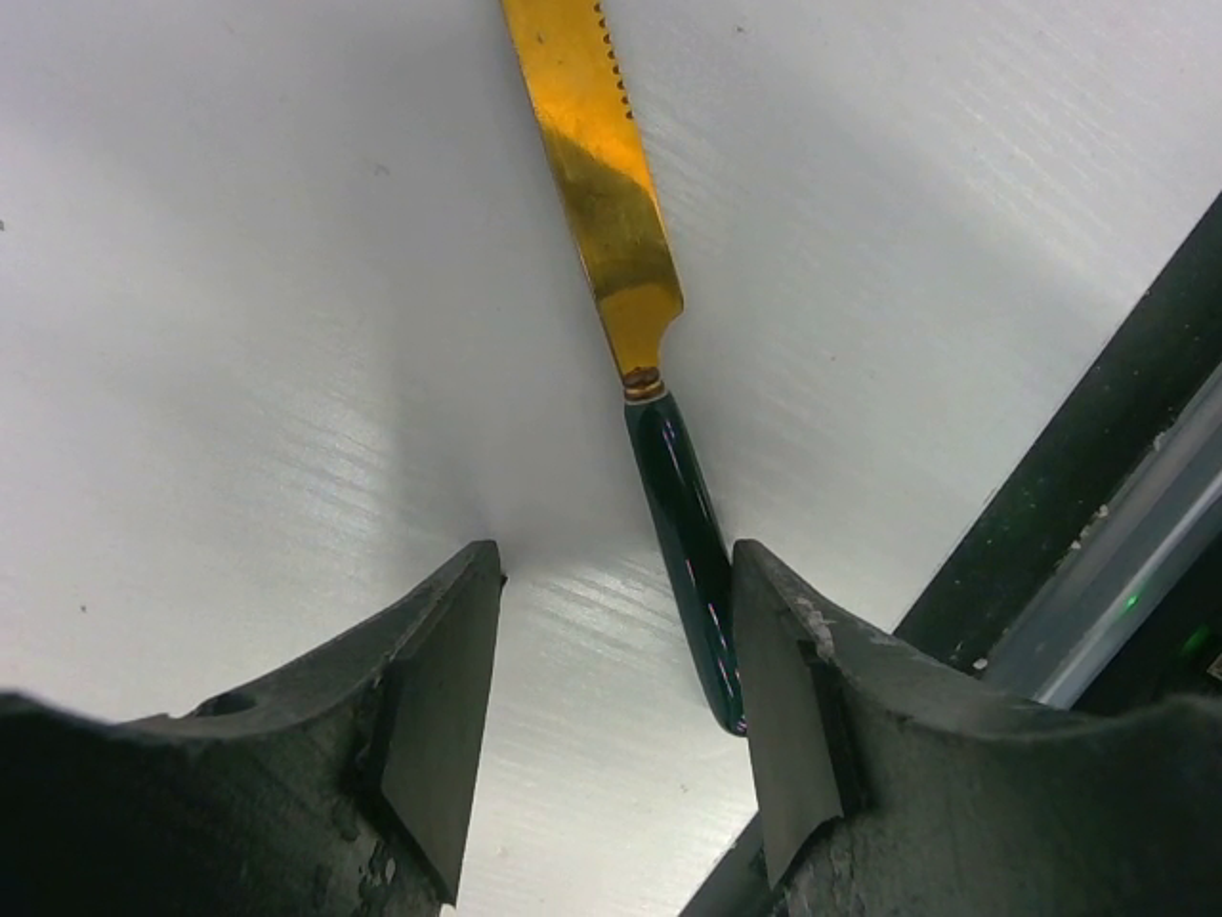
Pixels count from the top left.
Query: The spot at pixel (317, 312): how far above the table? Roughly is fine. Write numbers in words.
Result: zero centimetres
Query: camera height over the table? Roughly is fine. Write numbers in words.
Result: thirteen centimetres
